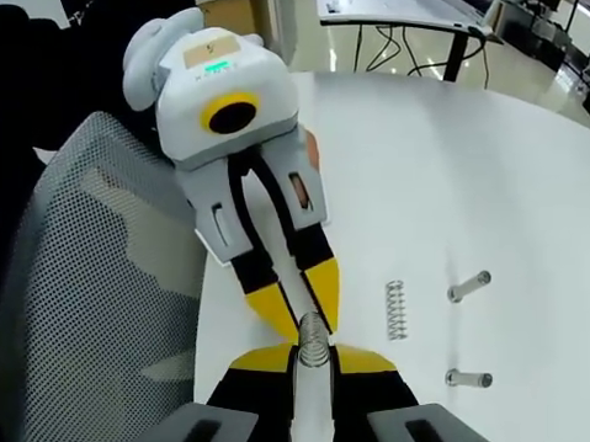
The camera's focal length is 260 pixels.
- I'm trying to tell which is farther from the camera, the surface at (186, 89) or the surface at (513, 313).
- The surface at (513, 313).
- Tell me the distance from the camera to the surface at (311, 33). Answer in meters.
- 2.080 m.
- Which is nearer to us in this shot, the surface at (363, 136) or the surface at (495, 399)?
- The surface at (495, 399).
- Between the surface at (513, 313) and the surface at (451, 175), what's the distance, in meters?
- 0.180 m.
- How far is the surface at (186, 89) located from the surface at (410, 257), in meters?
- 0.231 m.
